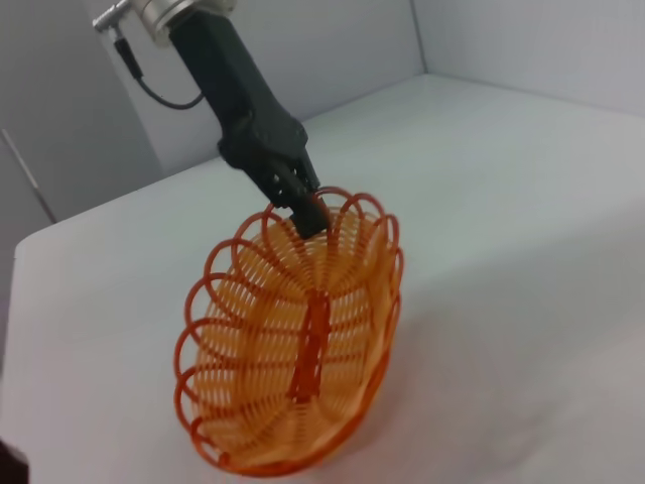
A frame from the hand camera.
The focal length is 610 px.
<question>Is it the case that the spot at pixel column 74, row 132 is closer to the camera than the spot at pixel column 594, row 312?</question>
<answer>nope</answer>
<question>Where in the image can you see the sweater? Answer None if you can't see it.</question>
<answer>None</answer>
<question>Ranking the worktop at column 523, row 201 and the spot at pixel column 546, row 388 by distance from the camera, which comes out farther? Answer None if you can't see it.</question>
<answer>the worktop at column 523, row 201</answer>
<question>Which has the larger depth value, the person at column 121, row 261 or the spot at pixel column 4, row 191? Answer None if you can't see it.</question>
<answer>None</answer>
